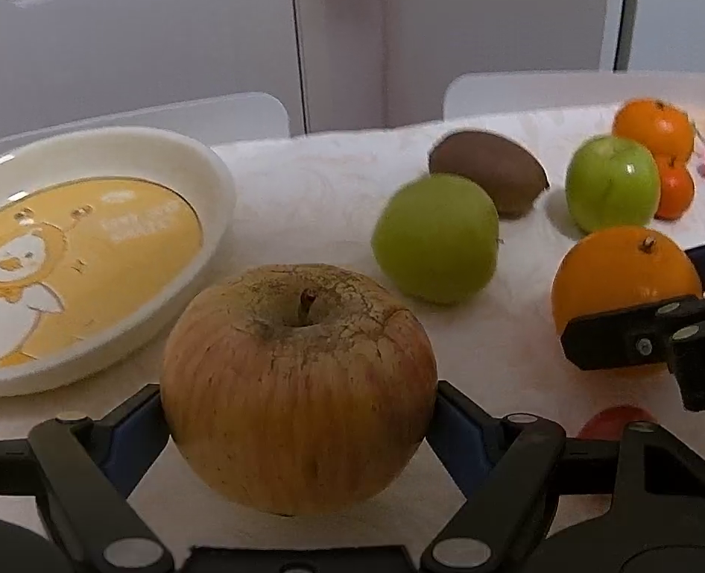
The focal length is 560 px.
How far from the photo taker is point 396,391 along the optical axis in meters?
0.12

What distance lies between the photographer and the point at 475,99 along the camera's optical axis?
0.36 m

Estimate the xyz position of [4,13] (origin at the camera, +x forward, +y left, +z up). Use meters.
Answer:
(0.926, 0.745, 0.593)

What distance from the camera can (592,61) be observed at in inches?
17.63

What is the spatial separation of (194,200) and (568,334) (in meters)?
0.20

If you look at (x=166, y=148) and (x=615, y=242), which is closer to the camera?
(x=615, y=242)

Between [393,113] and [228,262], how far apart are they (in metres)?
1.07

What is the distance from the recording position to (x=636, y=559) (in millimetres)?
57

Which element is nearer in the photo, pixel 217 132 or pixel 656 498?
pixel 656 498

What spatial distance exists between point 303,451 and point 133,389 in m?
0.12

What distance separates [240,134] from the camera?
34.0 centimetres

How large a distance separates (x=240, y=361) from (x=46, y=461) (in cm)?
4.9

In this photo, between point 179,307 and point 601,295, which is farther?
point 179,307

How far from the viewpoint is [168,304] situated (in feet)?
0.69

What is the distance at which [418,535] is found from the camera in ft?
0.54

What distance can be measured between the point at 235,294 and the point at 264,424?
0.120 feet

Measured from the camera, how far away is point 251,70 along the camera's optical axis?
1163mm

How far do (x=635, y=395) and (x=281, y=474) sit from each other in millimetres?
155

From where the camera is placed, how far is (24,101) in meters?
1.07

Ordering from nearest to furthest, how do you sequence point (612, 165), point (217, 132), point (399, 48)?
point (612, 165)
point (217, 132)
point (399, 48)

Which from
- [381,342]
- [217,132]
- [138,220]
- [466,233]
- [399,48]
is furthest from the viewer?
[399,48]

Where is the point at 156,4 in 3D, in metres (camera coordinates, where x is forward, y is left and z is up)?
(1.014, 0.403, 0.595)

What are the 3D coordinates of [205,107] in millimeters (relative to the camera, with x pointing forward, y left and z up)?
(325, 90, 111)
